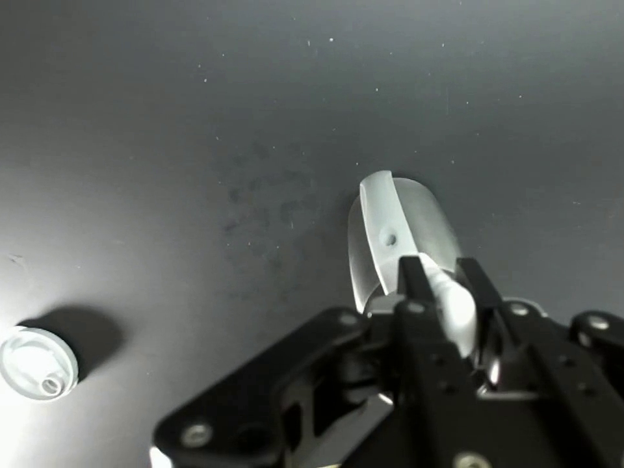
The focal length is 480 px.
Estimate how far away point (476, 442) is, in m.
0.073
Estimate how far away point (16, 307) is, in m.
0.515
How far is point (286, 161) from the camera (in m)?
0.465
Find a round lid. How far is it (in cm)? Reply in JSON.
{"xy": [36, 356], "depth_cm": 52.2}
